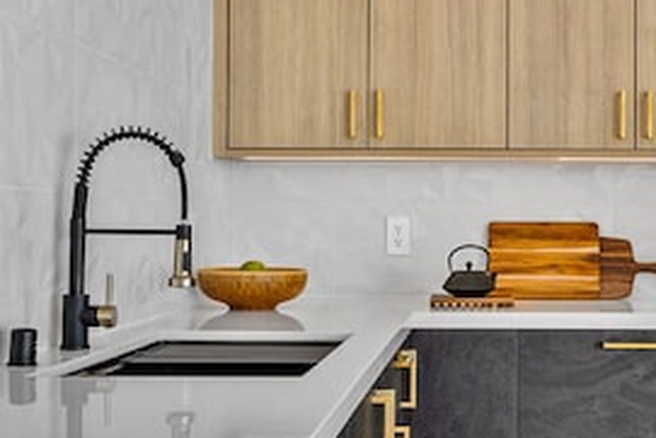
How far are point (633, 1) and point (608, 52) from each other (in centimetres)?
16

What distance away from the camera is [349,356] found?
202 centimetres

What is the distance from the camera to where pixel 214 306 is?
3.55m

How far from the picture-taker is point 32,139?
2.24 metres

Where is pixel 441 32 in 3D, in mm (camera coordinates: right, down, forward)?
(316, -517, 3487)

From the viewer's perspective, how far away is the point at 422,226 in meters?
3.76

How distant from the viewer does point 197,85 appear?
11.4 ft

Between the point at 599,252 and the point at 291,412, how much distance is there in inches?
93.3

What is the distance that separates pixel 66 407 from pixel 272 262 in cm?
229

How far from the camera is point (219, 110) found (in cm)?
356

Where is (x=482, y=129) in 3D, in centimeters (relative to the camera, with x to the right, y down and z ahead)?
(43, -25, 346)

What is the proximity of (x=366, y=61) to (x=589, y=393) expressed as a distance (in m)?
1.13

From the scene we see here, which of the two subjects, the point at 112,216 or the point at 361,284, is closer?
the point at 112,216

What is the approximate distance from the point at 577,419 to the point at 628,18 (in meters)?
1.14

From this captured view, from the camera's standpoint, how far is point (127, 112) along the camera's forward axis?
110 inches

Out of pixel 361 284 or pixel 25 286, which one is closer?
pixel 25 286

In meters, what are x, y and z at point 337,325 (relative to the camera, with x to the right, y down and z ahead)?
(0.02, 0.23, 2.70)

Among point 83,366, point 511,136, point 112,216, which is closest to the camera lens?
point 83,366

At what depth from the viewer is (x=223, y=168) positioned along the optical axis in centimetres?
377

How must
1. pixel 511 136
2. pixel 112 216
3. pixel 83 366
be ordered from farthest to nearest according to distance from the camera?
pixel 511 136
pixel 112 216
pixel 83 366

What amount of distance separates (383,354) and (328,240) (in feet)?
5.37

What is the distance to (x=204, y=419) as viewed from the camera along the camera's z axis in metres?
1.38

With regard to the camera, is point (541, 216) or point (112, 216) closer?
point (112, 216)
